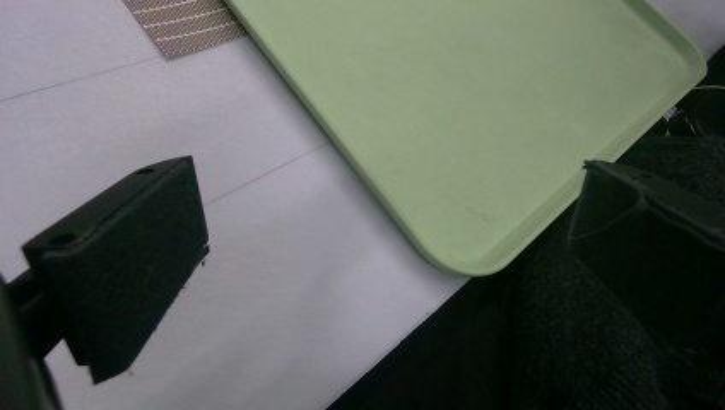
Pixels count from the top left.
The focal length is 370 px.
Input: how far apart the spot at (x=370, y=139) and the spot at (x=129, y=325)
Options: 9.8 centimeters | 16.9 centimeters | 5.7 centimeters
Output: 16.9 centimeters
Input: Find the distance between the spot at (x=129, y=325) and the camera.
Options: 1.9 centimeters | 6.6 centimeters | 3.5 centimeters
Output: 6.6 centimeters
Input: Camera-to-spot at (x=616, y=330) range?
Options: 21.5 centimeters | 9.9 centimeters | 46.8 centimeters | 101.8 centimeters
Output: 21.5 centimeters
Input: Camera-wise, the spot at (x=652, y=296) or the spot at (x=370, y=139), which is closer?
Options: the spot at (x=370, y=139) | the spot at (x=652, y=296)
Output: the spot at (x=652, y=296)
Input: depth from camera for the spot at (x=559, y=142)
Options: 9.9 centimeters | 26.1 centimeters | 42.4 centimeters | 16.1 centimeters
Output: 26.1 centimeters
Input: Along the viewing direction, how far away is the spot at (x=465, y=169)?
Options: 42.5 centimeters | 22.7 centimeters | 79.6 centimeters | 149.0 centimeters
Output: 22.7 centimeters
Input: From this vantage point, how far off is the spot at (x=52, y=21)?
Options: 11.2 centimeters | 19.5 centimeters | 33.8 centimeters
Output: 19.5 centimeters
